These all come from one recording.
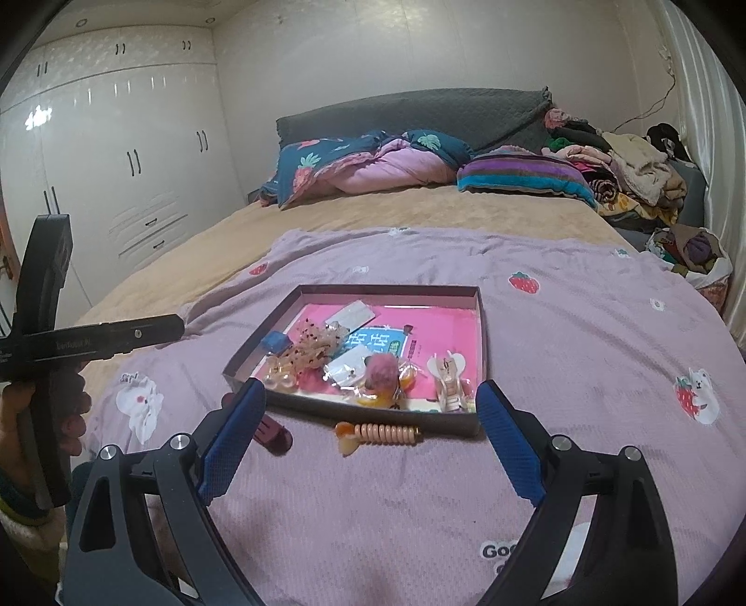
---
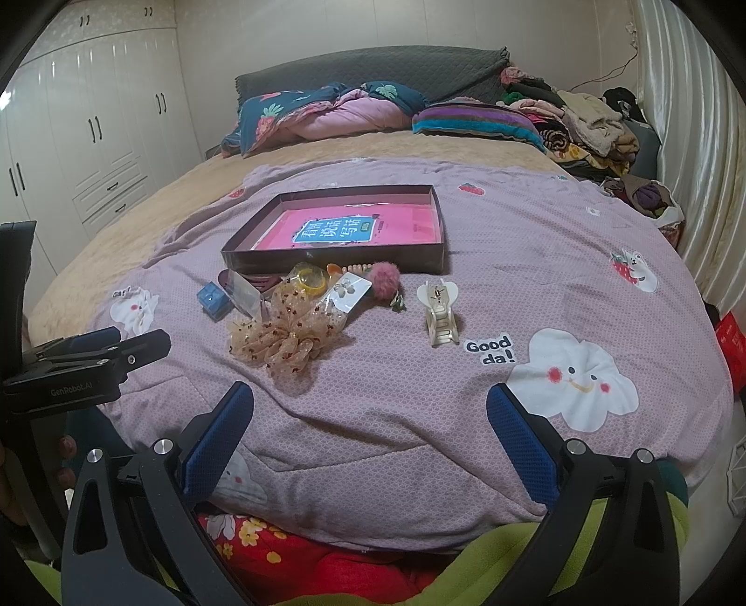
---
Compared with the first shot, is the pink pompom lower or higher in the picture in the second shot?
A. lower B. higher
B
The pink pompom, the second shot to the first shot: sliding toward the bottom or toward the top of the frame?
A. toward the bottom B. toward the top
A
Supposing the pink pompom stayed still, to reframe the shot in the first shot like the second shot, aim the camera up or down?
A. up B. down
B
